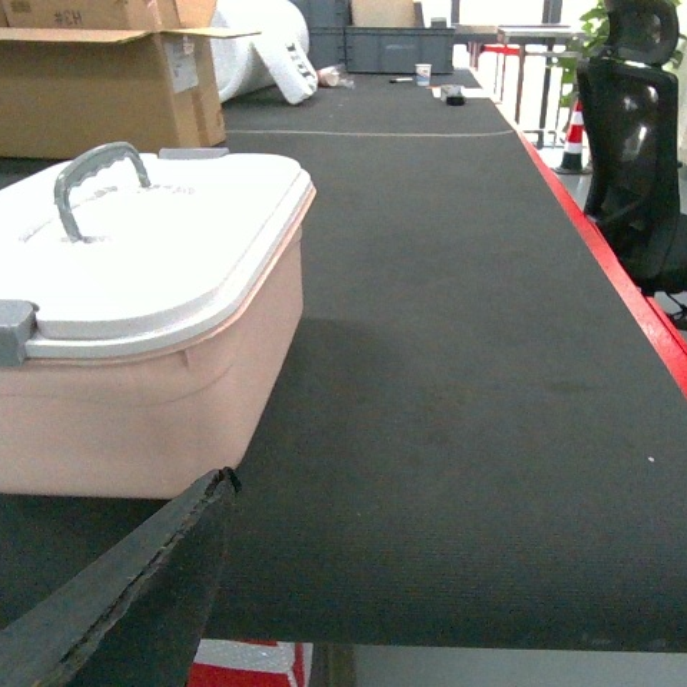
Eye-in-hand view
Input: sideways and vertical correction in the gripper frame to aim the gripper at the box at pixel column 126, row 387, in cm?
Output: Move 16.4 cm to the left and 9.8 cm down.
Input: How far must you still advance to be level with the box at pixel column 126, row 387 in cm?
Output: Approximately 17.9 cm.
